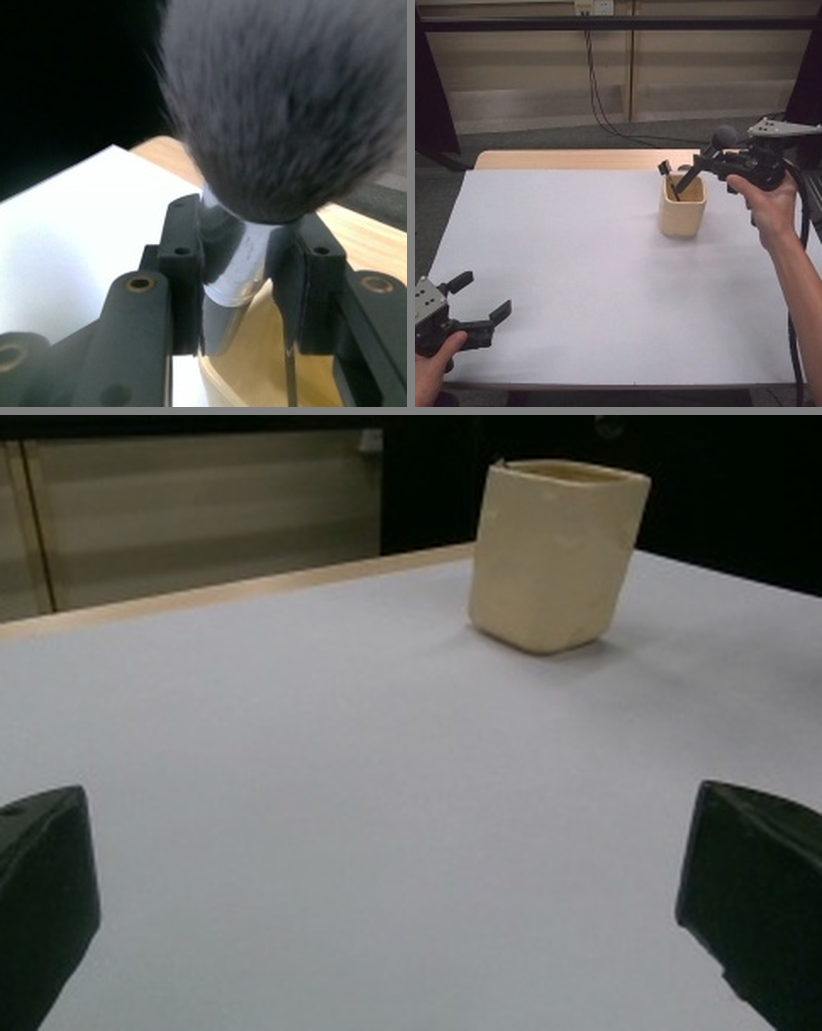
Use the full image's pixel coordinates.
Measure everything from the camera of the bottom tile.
the cup located at (555, 555) width (inches): 4
the cup located at (555, 555) observed depth (inches): 15
